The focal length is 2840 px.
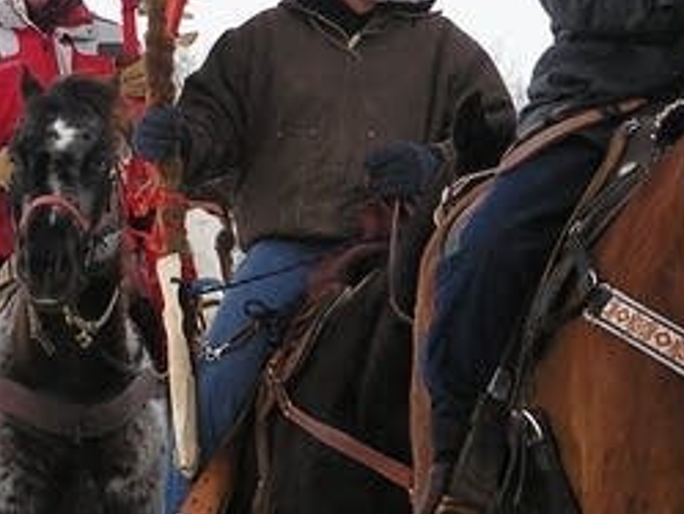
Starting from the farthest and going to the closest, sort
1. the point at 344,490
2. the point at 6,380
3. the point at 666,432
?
the point at 6,380, the point at 344,490, the point at 666,432

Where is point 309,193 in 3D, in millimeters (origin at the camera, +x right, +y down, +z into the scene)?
(-117, -225, 10120)

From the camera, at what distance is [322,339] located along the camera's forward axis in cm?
968

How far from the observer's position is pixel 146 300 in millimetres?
12017

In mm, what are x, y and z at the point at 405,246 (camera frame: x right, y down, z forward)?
(197, -35, 8920)

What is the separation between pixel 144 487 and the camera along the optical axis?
1150 cm

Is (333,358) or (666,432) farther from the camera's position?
(333,358)

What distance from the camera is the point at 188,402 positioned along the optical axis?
33.9 ft

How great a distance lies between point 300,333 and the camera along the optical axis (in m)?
9.92

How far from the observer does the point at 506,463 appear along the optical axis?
736 cm

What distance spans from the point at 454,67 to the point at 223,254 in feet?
7.68

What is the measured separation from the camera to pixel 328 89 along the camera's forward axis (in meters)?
10.2

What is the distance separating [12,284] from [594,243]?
5.20m

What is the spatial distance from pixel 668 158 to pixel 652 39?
2.18 ft

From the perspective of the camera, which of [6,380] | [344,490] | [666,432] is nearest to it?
[666,432]

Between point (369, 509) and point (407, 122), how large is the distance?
1638mm

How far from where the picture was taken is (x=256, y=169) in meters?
10.3

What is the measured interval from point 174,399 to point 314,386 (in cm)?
104

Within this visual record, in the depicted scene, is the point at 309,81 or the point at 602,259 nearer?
the point at 602,259

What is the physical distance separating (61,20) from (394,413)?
4068 millimetres

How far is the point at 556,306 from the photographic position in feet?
23.6

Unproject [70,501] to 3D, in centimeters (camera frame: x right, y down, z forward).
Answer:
(-108, 97, 1134)
